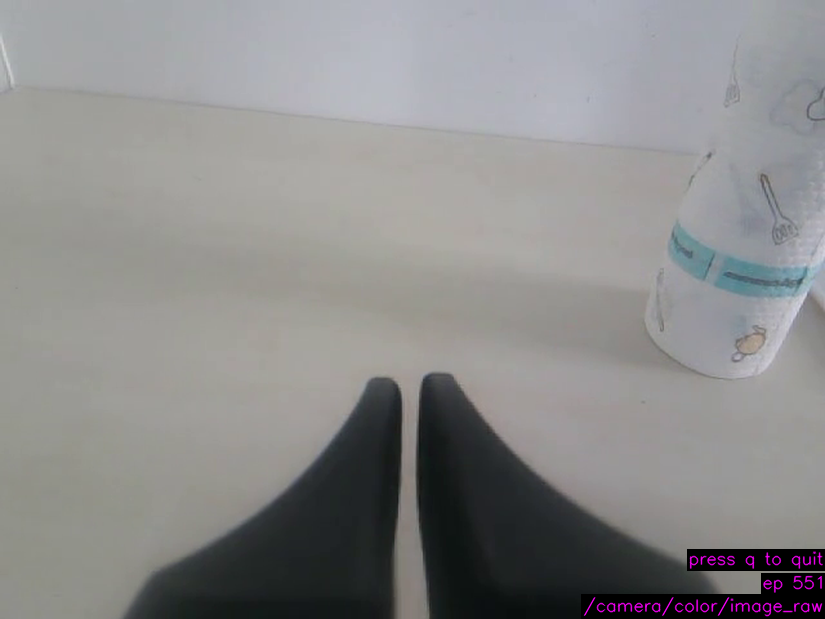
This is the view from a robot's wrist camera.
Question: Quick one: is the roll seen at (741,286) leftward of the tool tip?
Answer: No

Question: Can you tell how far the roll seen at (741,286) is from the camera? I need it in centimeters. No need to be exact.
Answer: Around 35 cm

